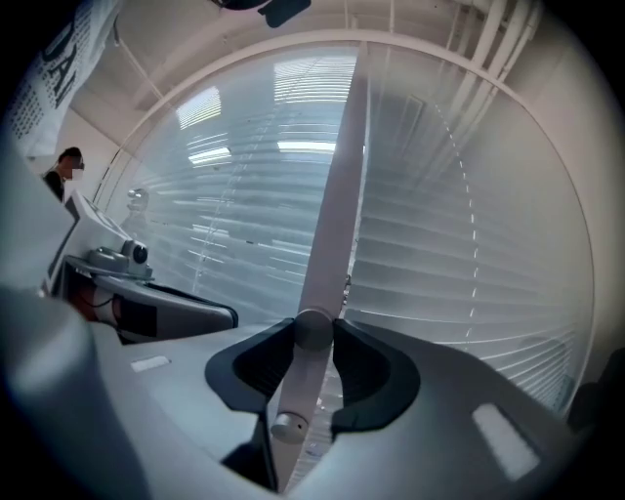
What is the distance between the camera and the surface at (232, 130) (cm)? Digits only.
22.5
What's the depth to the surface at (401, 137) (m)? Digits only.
0.166
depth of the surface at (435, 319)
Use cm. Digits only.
11.6
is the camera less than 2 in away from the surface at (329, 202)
No.
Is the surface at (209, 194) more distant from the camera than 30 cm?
No.
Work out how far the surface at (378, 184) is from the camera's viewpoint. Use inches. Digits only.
6.1
